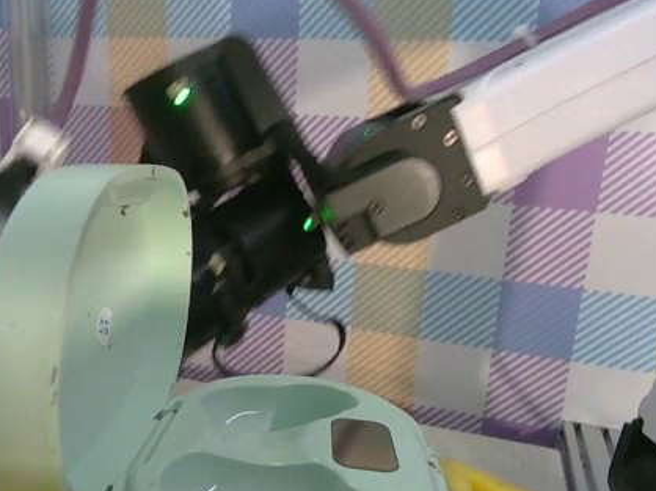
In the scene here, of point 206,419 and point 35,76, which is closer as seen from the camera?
point 206,419

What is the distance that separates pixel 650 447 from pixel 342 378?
0.448m

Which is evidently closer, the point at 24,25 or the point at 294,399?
the point at 294,399

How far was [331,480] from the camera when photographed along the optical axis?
0.068m

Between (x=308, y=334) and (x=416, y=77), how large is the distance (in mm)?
347

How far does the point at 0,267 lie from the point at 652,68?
0.333 m

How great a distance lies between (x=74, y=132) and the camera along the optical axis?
33.27 inches

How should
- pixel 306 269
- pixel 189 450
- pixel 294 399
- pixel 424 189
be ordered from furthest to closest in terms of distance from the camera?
1. pixel 306 269
2. pixel 424 189
3. pixel 294 399
4. pixel 189 450

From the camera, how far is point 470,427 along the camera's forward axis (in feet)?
2.553

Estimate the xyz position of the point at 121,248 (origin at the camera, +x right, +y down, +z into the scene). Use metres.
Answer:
(-0.027, 0.000, 0.080)

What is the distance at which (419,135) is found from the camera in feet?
0.962

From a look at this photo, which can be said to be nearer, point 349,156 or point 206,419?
point 206,419

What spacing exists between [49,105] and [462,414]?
0.695 m

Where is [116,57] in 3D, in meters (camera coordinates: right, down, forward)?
(-0.280, -0.250, 0.808)

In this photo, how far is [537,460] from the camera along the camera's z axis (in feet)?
2.150

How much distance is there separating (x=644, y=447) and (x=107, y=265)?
0.429m

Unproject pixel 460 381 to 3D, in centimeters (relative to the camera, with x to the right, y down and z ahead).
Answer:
(16.3, 17.0, 77.1)

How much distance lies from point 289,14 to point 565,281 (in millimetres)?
448

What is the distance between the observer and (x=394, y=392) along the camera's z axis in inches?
31.34

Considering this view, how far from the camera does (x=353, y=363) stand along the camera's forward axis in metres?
0.803

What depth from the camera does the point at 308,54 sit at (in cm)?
74.8

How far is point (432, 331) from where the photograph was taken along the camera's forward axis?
0.770 m

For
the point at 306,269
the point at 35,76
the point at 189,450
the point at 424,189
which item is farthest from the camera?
the point at 35,76
